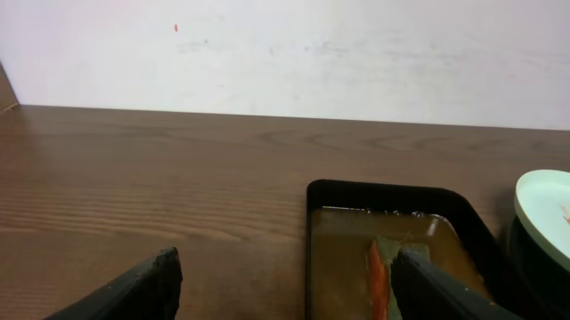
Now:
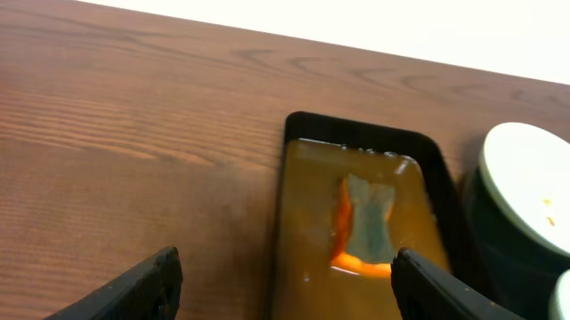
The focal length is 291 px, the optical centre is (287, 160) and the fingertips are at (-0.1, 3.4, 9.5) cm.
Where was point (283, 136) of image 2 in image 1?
[306, 206]
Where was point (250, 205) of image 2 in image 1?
[279, 278]
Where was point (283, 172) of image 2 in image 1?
[309, 240]
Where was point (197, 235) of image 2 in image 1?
[226, 313]
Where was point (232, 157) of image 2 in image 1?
[257, 231]
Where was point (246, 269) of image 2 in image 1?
out of view
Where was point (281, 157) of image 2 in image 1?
[306, 227]
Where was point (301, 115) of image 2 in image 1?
[322, 182]
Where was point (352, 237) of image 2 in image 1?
[391, 303]
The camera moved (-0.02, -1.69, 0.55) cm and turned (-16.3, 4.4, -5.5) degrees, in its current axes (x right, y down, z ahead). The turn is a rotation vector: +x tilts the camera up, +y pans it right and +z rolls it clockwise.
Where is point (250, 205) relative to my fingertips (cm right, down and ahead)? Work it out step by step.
In image 1: (279, 278)
Lens distortion: small
Corrected for the turn = (279, 278) rotated by (16.3, -4.4, 5.5) degrees = (251, 188)
Disparity in y = 188 − 205 = -17 px
Pixels from centre = 188 − 160 = 28 px
Depth = (focal length × move down − pixels from centre × move ahead) ÷ disparity = (291 × (-1.69) − 28 × 0.55) ÷ (-17) = (-491.79 − 15.4) ÷ (-17) = -507.19 ÷ (-17) = 29.8 cm
Right of the camera = (x − centre x) × depth ÷ focal length = (250 − 287) × 29.8 ÷ 291 = -3.8 cm
Down from the camera = (y − centre y) × depth ÷ focal length = (205 − 160) × 29.8 ÷ 291 = 4.6 cm
From the fingertips = (right, down, depth) − fingertips = (-3.8, 4.6, 29.8) − (-0.1, 3.4, 9.5) = (-3.7, 1.2, 20.3) cm
Between the fingers? no
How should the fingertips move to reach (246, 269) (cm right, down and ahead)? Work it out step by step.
In image 1: out of view, so can't triangulate
Depth by eye ≈ 25.0 cm
Right of the camera = (x − centre x) × depth ÷ focal length = (246 − 287) × 25.0 ÷ 291 = -3.5 cm
Down from the camera = (y − centre y) × depth ÷ focal length = (269 − 160) × 25.0 ÷ 291 = 9.4 cm
From the fingertips = (right, down, depth) − fingertips = (-3.5, 9.4, 25.0) − (-0.1, 3.4, 9.5) = (-3.4, 6.0, 15.5) cm
Between the fingers? no
